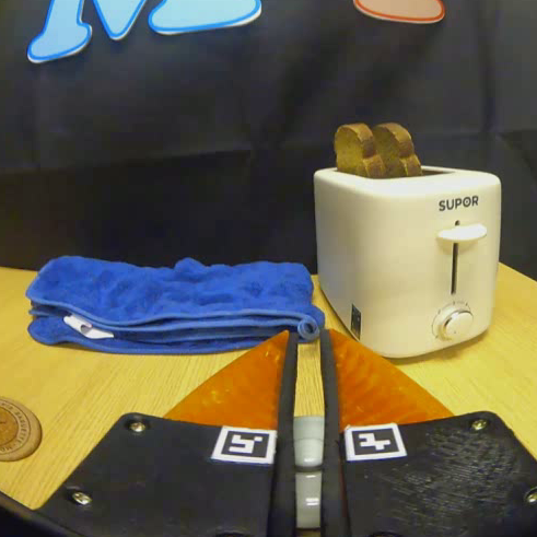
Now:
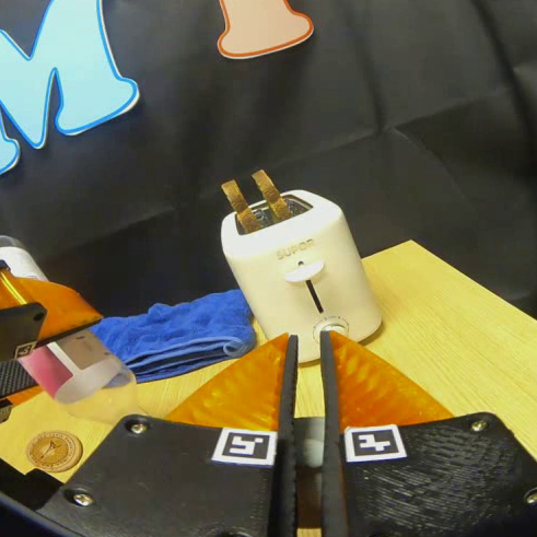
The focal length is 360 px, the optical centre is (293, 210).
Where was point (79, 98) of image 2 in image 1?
[187, 0]
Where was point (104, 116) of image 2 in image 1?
[211, 23]
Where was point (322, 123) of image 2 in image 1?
[434, 105]
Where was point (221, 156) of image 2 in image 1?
[327, 104]
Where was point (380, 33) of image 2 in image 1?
[505, 38]
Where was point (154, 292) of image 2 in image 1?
[189, 244]
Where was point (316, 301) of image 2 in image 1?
[453, 277]
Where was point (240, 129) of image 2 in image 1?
[352, 85]
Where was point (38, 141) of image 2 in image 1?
[119, 32]
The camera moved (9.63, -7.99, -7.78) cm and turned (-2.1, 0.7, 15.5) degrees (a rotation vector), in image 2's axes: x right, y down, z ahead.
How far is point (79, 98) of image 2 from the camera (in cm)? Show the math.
In image 1: (187, 0)
Lens distortion: too large to triangulate
Depth by eye ~ 43.4 cm
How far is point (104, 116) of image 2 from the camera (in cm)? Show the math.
In image 1: (211, 23)
Lens distortion: too large to triangulate
Depth by eye ~ 44.7 cm
